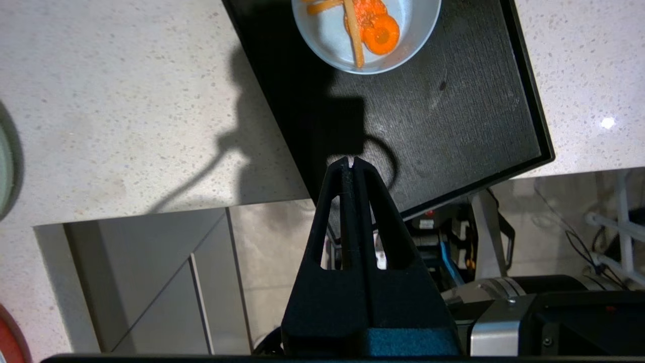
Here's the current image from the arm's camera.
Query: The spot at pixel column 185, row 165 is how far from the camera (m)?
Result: approximately 0.338 m
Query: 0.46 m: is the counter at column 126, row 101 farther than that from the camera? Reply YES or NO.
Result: NO
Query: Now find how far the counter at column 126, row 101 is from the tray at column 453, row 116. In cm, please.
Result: approximately 32.7 cm
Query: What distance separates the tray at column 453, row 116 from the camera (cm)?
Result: approximately 33.2 cm
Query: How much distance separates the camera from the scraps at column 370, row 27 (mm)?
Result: approximately 298 mm
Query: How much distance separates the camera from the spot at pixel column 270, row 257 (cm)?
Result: approximately 124.7 cm
